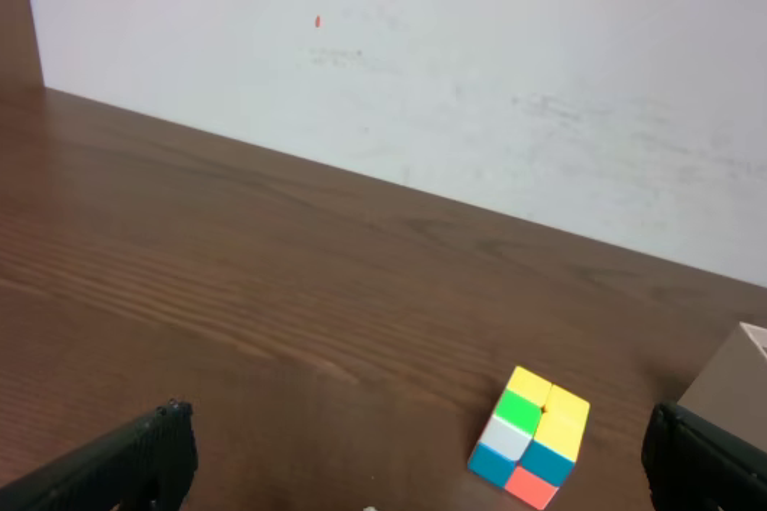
> Set the gripper width for the cube seen at x=523, y=458: how wide is it (cm)? A rough figure will do.
5 cm.
> How far back from the lens is the cube seen at x=523, y=458 (cm)? A rough figure will do.
26 cm.
